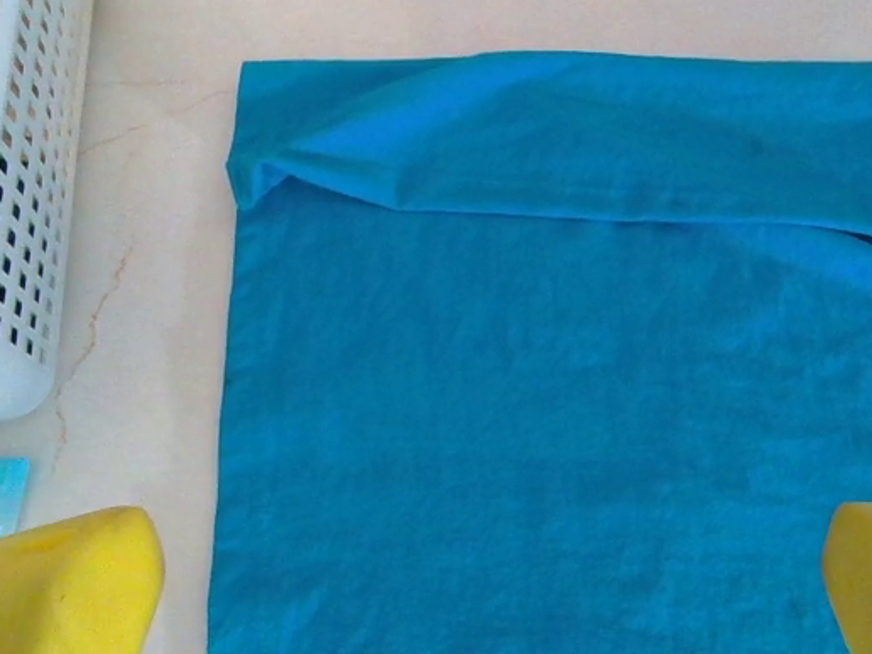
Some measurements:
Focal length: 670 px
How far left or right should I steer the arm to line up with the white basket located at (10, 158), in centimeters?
16.5 to the left

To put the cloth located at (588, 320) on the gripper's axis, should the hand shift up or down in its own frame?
down

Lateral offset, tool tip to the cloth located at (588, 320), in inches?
1.7 to the right

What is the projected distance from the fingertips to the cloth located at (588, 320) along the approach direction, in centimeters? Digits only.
17.4

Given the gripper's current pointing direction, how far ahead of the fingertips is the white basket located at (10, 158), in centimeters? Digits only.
15.5

